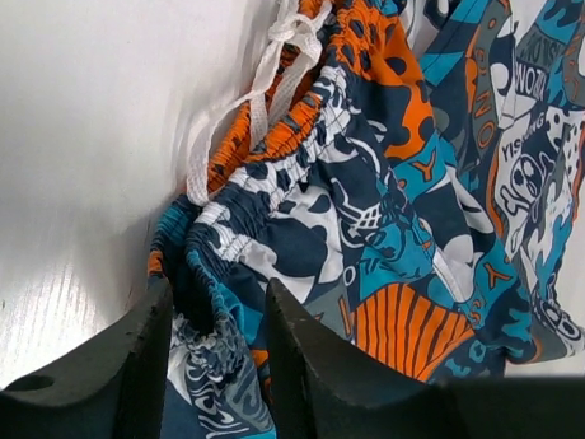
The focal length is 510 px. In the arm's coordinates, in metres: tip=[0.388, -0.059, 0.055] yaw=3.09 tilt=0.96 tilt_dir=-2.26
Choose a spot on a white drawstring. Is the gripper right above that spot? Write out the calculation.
White drawstring: at (276, 61)
Spot straight below the gripper: (144, 249)
Offset right in the picture ≈ 0.062 m
Offset up in the picture ≈ 0.068 m
Picture right, in the arm's axes = (cos(yaw), sin(yaw)) = (cos(3.09), sin(3.09)) = (-0.999, 0.052)
Picture up, in the arm's axes = (-sin(yaw), cos(yaw)) = (-0.052, -0.999)
Move = offset right · picture right + offset up · picture up = 0.062 · (-0.999, 0.052) + 0.068 · (-0.052, -0.999) = (-0.065, -0.065) m
Goal = tip + move = (0.388, -0.059) + (-0.065, -0.065) = (0.323, -0.124) m
Length of the move = √((-0.065)² + (-0.065)²) = 0.092 m
Lined up (within 0.02 m)? 0.092 ≥ 0.02, so no
